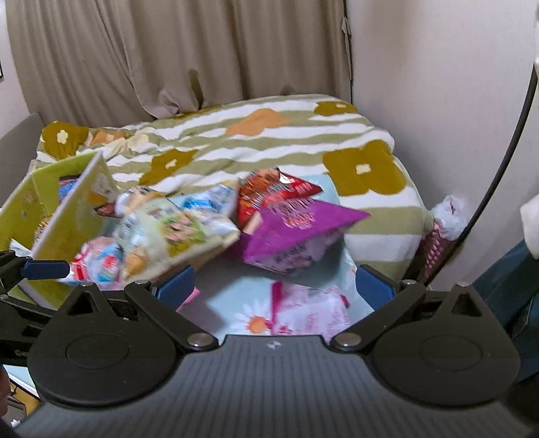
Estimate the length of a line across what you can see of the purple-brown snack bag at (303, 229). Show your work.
Actual size: about 8.9 cm
Edges: (292, 273), (311, 199)
Size in pixels = sqrt((311 - 292)^2 + (273 - 199)^2) = 76 px
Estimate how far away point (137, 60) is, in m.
1.047
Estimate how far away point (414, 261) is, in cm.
75.9
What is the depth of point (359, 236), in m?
0.590
